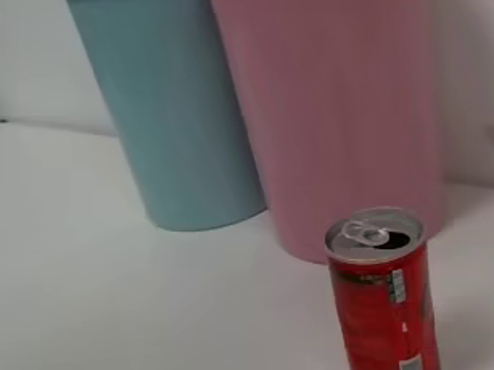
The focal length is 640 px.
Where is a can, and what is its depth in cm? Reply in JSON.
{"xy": [380, 274], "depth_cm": 30.7}
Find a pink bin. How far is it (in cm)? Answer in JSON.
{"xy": [333, 74], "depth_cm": 42.4}
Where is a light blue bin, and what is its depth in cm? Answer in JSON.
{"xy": [156, 52], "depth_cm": 50.6}
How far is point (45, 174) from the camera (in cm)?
80.2
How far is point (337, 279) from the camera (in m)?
0.324
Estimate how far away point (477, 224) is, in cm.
51.4
